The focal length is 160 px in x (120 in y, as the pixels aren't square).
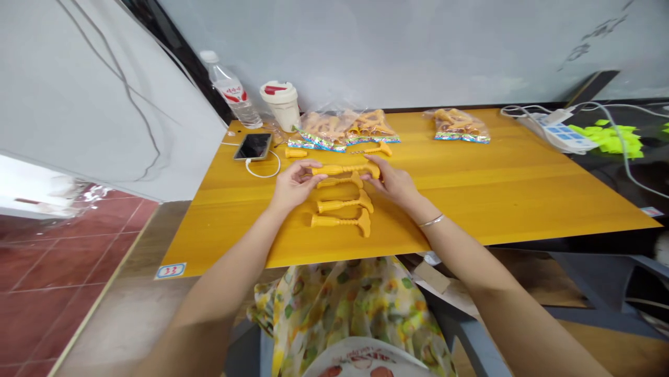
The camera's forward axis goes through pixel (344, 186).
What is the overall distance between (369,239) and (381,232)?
30 mm

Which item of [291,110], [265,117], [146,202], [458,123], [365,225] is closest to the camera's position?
[365,225]

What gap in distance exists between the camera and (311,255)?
300 mm

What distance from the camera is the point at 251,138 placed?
1.910 ft

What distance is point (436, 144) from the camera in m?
0.492

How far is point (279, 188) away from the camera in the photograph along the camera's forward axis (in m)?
0.284

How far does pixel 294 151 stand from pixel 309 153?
44 mm

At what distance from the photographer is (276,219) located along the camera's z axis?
0.284m

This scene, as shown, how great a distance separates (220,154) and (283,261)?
1.304ft

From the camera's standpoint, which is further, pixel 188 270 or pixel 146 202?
pixel 146 202

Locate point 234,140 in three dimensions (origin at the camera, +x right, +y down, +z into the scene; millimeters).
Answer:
(-320, -180, 481)

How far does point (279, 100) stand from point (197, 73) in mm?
237

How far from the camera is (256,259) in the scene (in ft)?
0.875

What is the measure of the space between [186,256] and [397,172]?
437mm

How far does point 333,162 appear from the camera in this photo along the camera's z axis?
0.451 meters

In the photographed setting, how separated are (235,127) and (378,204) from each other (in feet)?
1.812

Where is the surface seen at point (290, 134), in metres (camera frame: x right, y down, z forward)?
(-0.161, -0.209, 0.492)

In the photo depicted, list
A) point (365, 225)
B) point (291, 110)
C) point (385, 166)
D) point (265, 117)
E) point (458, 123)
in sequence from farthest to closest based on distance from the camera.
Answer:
point (265, 117) > point (458, 123) > point (291, 110) > point (365, 225) > point (385, 166)

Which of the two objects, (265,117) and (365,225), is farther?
(265,117)

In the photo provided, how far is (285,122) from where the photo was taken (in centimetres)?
46.7

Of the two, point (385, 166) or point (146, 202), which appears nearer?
point (385, 166)

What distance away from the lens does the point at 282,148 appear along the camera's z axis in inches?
19.02

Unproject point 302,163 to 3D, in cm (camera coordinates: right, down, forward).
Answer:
(-7.4, -5.6, 28.8)
